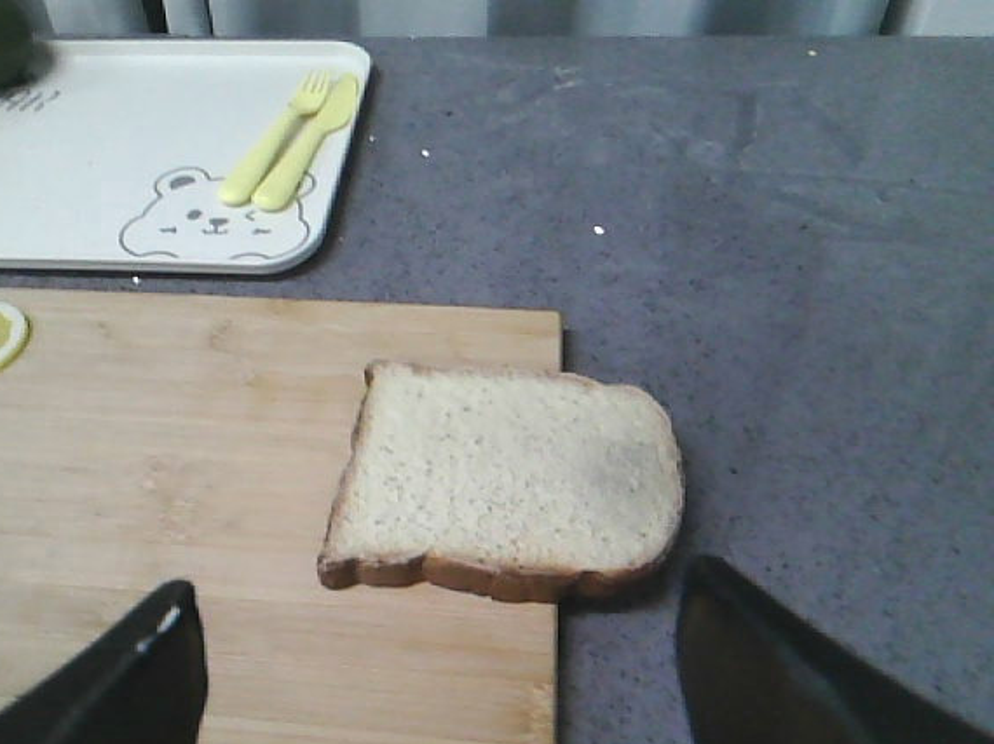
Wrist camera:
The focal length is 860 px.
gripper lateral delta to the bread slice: 0.023 meters right
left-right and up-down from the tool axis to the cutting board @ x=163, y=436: 0.127 meters left, 0.083 meters down
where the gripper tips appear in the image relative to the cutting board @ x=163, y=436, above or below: below
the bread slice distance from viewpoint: 0.344 meters
